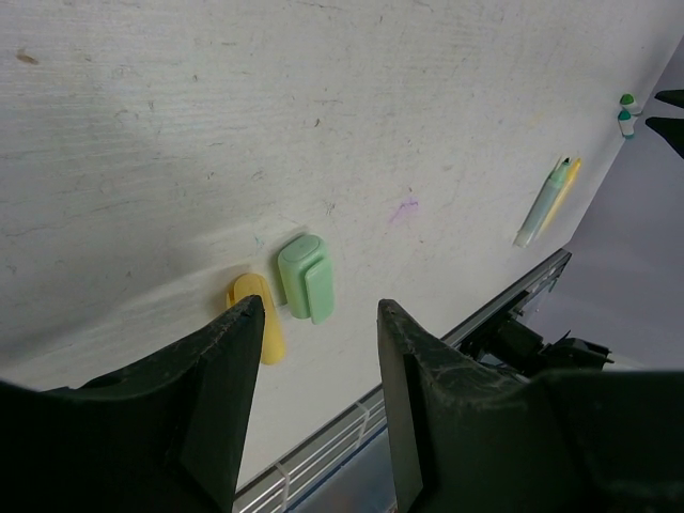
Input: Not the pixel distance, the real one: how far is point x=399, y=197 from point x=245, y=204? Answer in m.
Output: 0.107
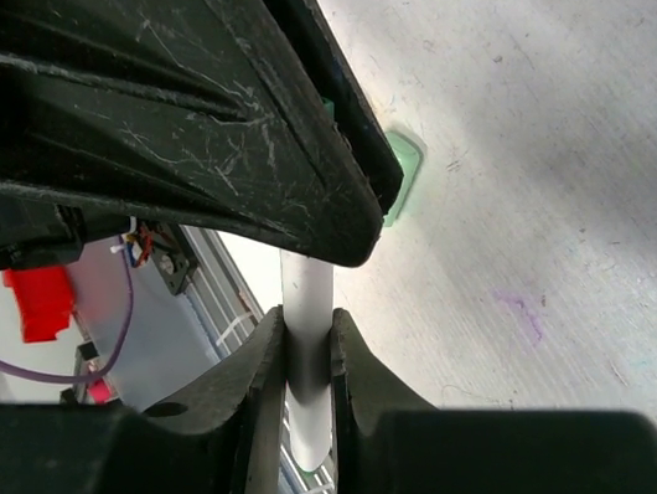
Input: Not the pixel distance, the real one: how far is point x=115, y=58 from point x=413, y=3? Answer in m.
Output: 0.153
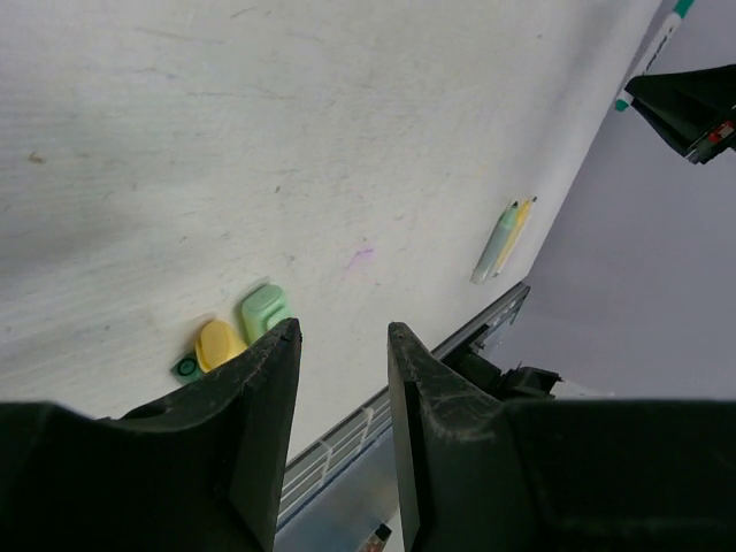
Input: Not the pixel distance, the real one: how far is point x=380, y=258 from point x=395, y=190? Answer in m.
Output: 0.052
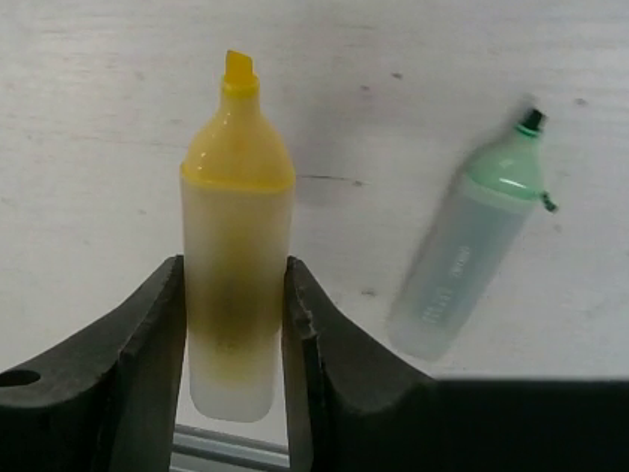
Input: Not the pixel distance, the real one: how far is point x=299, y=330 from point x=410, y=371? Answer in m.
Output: 0.023
